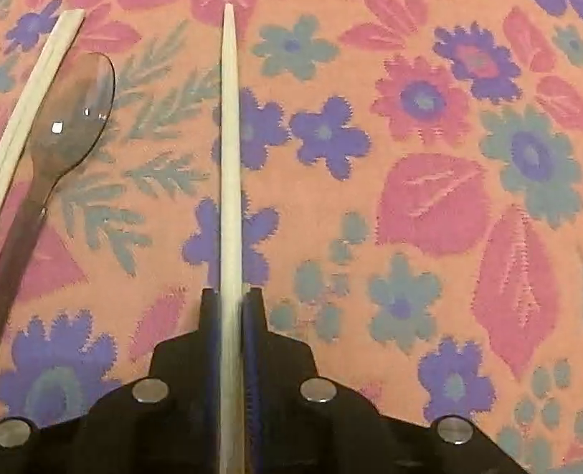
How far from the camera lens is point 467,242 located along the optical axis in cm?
13.9

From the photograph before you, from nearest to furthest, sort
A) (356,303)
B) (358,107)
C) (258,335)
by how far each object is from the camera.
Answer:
(258,335)
(356,303)
(358,107)

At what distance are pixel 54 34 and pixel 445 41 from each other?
0.18m

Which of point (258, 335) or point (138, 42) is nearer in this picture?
point (258, 335)

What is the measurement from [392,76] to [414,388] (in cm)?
11.5

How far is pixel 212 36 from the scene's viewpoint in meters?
0.17

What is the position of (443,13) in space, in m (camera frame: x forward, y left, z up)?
(0.178, -0.074, 0.101)

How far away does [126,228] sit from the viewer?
0.454ft

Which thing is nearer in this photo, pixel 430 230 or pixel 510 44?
pixel 430 230

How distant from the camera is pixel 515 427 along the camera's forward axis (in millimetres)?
118

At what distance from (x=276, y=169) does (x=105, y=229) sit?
0.06 m

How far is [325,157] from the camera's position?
0.489 ft

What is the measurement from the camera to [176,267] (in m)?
0.13

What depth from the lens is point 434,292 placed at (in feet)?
0.44

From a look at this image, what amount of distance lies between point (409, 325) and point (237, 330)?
2.03 inches

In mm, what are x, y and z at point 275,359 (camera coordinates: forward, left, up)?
(93, 3, -27)

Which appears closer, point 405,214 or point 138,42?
point 405,214

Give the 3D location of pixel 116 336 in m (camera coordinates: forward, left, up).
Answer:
(0.126, 0.053, -0.032)

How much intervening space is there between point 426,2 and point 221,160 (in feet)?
0.42

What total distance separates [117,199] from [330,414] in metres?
0.10

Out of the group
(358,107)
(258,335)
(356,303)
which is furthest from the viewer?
(358,107)

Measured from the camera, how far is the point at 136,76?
0.16 m

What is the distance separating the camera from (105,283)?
132 mm
